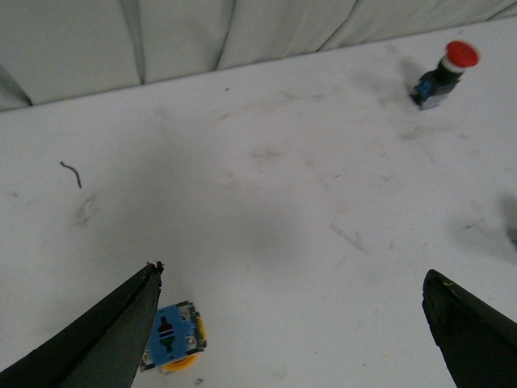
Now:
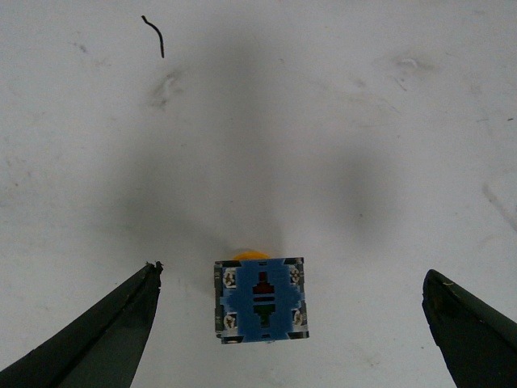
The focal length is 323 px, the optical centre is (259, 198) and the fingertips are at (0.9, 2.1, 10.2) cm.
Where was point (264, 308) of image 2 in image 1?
[167, 340]
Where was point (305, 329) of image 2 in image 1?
[200, 347]
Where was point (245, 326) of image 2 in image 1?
[156, 355]
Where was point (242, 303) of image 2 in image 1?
[153, 340]
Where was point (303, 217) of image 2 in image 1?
[208, 276]
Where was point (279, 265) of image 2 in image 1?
[173, 309]
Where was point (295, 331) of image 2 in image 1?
[190, 349]
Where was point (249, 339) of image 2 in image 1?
[159, 363]
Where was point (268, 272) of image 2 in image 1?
[166, 315]
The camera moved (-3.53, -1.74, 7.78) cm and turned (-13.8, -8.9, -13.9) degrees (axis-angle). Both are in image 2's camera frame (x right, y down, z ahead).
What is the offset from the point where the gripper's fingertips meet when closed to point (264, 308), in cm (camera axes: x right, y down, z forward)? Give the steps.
Match in image 1: (167, 340)
Lens distortion: small
Corrected for the turn = (167, 340) rotated by (13.8, 8.9, 13.9) degrees = (204, 234)
Parallax in y = 234 - 308 = -74 px
Pixels from centre = 234 - 198 = 36 px
Depth = (focal length * move down - pixels from centre * move ahead) / parallax = (323 * (-1.74) - 36 * 7.78) / (-74) = (-562.02 - 280.08) / (-74) = -842.1 / (-74) = 11.4 cm
Right of the camera = (x - centre x) * depth / focal length = (264 - 259) * 11.4 / 323 = 0.2 cm
Down from the camera = (y - centre y) * depth / focal length = (308 - 198) * 11.4 / 323 = 3.9 cm
From the fingertips = (right, down, depth) - fingertips = (0.2, 3.9, 11.4) - (0.9, 2.1, 10.2) = (-0.7, 1.8, 1.2) cm
Would closing now pinch that exact spot? no
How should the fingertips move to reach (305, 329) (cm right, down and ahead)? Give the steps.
Match in image 1: (200, 347)
Lens distortion: small
Corrected for the turn = (200, 347) rotated by (13.8, 8.9, 13.9) degrees = (231, 248)
Parallax in y = 248 - 329 = -81 px
Pixels from centre = 248 - 198 = 50 px
Depth = (focal length * move down - pixels from centre * move ahead) / parallax = (323 * (-1.74) - 50 * 7.78) / (-81) = (-562.02 - 389) / (-81) = -951.02 / (-81) = 11.7 cm
Right of the camera = (x - centre x) * depth / focal length = (305 - 259) * 11.7 / 323 = 1.7 cm
Down from the camera = (y - centre y) * depth / focal length = (329 - 198) * 11.7 / 323 = 4.7 cm
From the fingertips = (right, down, depth) - fingertips = (1.7, 4.7, 11.7) - (0.9, 2.1, 10.2) = (0.8, 2.6, 1.5) cm
Would closing now pinch that exact spot? no
